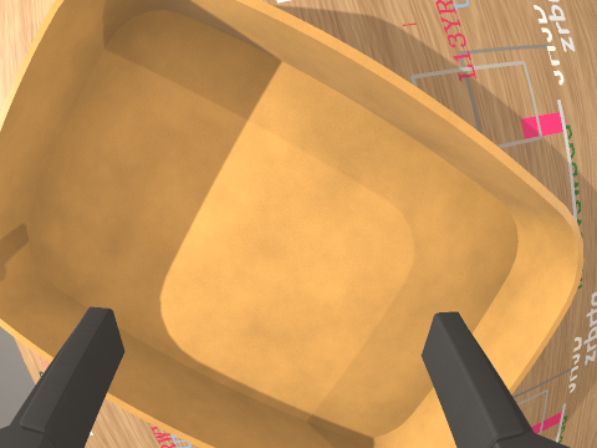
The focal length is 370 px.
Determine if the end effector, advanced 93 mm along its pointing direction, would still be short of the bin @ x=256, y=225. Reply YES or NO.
YES.
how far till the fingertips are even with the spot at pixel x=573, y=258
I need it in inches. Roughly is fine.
3 in.
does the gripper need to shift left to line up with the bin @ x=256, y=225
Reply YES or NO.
YES.
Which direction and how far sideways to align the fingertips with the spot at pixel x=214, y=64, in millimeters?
Left by 36 mm.
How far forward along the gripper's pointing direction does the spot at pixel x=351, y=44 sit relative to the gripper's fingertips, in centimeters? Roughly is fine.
17 cm.
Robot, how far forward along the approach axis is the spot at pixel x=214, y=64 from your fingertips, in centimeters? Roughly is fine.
16 cm.
